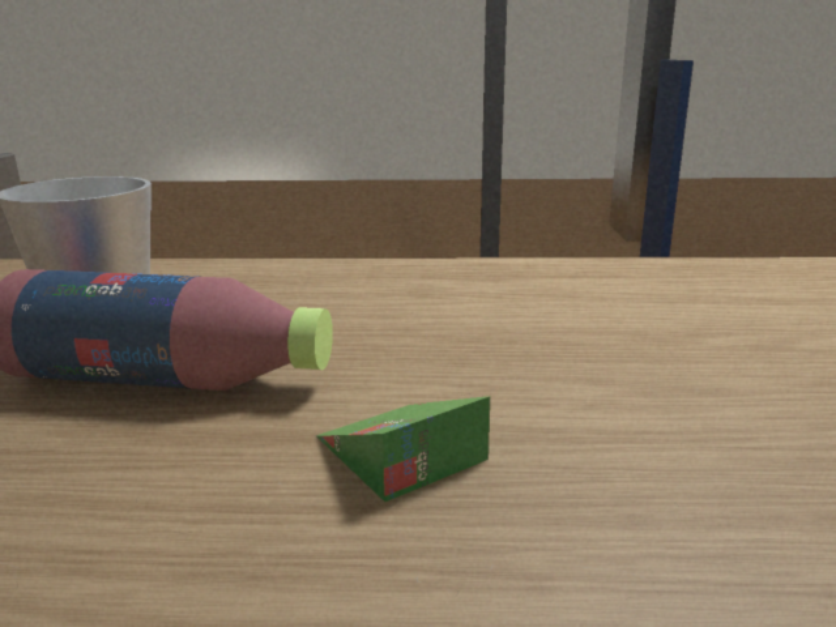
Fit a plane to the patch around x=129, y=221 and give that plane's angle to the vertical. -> 8 deg.
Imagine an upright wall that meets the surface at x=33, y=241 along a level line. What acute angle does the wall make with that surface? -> 9 deg.
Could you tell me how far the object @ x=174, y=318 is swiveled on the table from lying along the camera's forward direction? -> 81 deg.
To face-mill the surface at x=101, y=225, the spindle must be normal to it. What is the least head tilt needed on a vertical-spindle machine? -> 82 deg.
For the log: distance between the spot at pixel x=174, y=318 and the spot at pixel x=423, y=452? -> 14cm.
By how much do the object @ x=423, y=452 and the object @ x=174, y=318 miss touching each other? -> 3cm.
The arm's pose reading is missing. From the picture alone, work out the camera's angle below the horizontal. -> 21 deg.
